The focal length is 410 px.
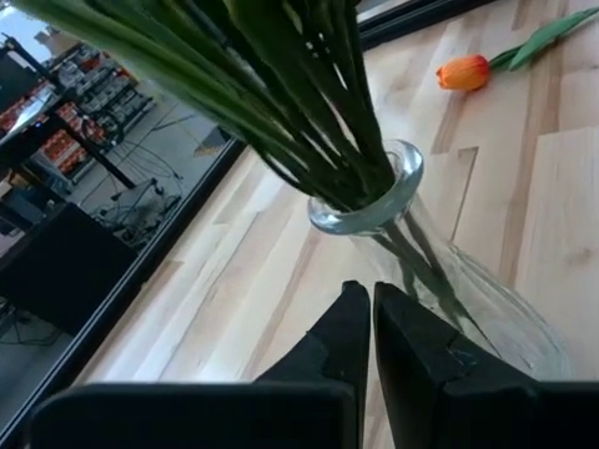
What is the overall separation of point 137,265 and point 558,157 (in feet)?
1.469

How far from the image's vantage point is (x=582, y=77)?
296 millimetres

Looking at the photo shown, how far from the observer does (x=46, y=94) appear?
9.506ft

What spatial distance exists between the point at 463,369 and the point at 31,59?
11.531ft

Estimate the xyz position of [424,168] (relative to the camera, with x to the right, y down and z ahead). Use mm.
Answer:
(106, -47, 334)

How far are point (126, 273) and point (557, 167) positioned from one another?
1.492ft

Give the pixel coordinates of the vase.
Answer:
[431,251]

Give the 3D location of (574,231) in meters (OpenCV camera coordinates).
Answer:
(0.157, 0.004, 0.217)

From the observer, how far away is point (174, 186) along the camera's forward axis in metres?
3.320

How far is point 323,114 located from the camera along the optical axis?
0.093 m

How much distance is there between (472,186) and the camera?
11.31 inches

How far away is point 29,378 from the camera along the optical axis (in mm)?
2539

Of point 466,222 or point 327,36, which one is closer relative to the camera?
point 327,36

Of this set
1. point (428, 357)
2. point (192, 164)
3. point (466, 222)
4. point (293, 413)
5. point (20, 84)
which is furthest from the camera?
point (192, 164)

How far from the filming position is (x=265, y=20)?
8.2 centimetres

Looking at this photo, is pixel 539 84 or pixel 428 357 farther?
pixel 539 84

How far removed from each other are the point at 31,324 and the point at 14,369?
0.949ft

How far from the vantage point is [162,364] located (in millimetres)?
361
